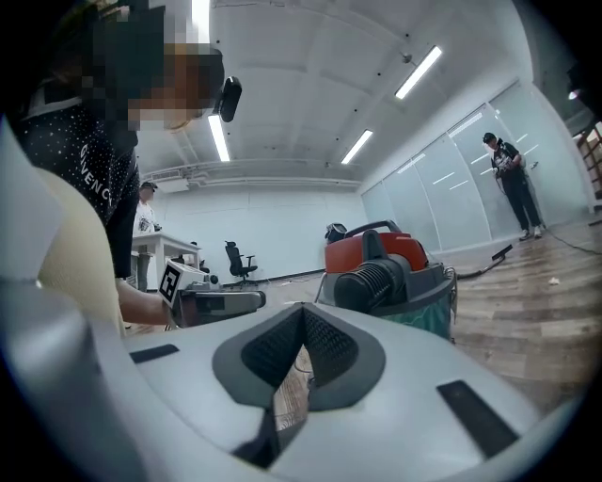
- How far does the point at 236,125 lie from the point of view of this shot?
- 2.92 m
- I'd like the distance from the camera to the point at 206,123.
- 2.44 m
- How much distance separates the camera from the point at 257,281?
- 3.81 m
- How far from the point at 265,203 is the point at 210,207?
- 1.75 m
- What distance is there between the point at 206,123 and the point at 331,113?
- 3.13 m
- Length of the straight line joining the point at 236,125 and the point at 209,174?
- 1.74 m
